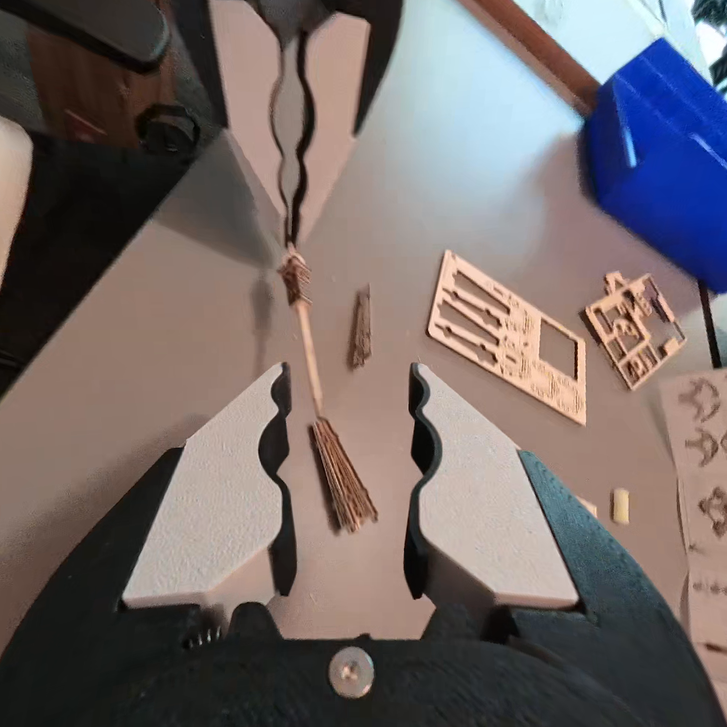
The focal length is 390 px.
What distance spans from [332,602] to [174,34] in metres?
1.644

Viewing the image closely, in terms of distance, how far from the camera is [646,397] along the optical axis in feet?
1.308

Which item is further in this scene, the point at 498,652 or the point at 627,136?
the point at 627,136

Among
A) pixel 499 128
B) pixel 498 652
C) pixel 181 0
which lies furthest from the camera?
pixel 499 128

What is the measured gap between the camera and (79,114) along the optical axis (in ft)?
2.681

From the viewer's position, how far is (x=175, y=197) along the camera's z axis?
0.239 m

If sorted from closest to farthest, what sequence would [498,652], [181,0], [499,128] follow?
[498,652] < [181,0] < [499,128]

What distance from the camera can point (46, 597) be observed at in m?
0.056

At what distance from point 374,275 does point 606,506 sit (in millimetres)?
259

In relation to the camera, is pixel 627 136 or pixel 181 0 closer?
pixel 181 0

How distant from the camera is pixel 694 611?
0.971 feet

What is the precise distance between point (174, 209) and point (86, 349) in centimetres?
10.1

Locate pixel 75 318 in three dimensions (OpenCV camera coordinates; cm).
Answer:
(-13.8, -2.0, 18.5)

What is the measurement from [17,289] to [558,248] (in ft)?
1.507

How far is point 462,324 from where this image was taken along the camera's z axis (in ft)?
1.030

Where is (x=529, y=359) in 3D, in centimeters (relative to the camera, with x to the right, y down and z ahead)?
(13.8, 0.0, 33.1)

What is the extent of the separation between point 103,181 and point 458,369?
0.273m

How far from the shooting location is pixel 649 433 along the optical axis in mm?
376

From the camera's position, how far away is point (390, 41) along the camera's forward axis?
0.598ft

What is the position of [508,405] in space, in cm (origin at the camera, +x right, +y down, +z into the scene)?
(11.1, 3.5, 30.2)

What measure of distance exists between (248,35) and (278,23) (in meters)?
0.038

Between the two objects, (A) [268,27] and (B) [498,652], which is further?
(A) [268,27]

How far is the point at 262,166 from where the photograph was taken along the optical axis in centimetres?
19.6
